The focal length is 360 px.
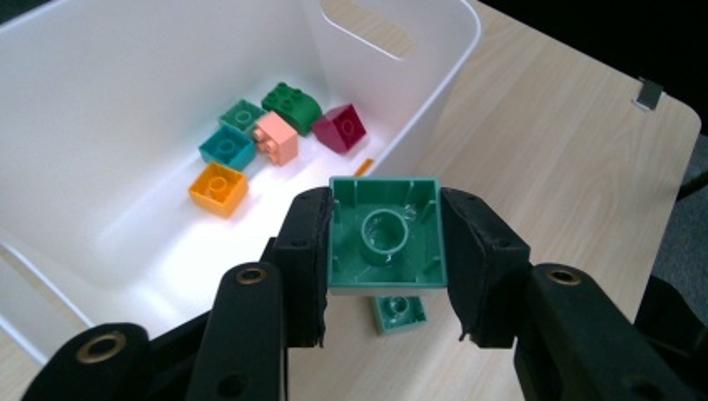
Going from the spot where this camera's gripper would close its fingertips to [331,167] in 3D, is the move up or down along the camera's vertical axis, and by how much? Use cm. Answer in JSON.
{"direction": "up", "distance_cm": 3.6}

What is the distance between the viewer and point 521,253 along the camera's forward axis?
65 millimetres

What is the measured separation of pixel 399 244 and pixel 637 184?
368 millimetres

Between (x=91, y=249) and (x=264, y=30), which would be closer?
(x=91, y=249)

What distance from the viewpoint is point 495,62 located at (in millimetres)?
418

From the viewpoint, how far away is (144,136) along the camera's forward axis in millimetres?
268

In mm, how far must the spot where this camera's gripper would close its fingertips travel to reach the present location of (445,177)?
232

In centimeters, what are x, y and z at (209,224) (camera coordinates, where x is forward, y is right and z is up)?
(28.5, -11.4, -1.9)

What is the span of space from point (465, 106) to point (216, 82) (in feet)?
0.799

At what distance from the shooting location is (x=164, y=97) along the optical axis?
26.6 cm

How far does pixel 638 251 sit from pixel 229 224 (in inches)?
13.68

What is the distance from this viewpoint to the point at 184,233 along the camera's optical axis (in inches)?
10.99

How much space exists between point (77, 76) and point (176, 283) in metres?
0.145

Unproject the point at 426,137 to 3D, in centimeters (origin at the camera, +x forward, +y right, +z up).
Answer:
(24.5, 4.9, 4.2)

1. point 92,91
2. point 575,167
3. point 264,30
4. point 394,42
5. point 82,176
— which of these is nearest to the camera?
point 92,91

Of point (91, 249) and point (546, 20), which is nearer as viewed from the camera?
point (91, 249)

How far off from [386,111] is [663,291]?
1.120ft

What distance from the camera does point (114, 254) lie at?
0.262 meters

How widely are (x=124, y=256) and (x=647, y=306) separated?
0.475m

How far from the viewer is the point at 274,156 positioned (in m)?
0.304

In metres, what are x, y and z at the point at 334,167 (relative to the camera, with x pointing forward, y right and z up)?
(0.322, -0.017, 0.029)

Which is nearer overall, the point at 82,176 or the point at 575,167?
the point at 82,176

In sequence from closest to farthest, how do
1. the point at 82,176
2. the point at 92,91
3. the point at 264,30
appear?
the point at 92,91, the point at 82,176, the point at 264,30

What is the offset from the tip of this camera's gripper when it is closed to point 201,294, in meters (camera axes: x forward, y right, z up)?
(0.144, -0.118, -0.060)

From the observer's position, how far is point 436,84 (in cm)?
26.0

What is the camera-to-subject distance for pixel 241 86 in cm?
32.4

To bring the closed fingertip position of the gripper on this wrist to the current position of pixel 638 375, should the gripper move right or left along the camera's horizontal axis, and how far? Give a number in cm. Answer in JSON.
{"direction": "right", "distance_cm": 2.8}
